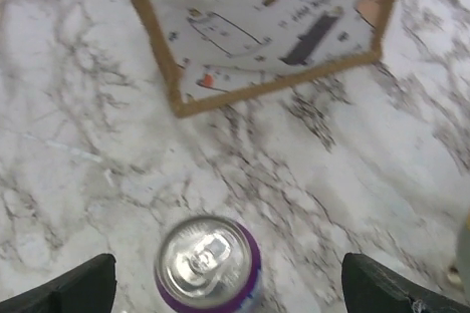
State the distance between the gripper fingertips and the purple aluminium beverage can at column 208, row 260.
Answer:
7.8 cm
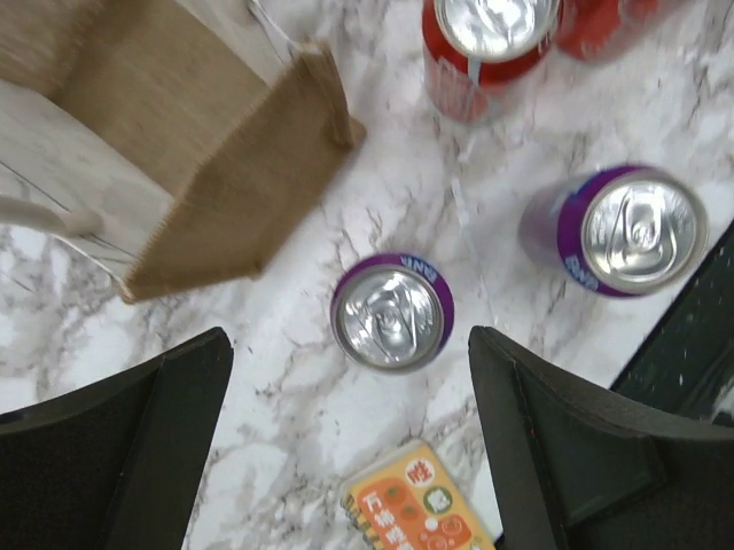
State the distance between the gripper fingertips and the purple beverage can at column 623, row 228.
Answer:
13.9 cm
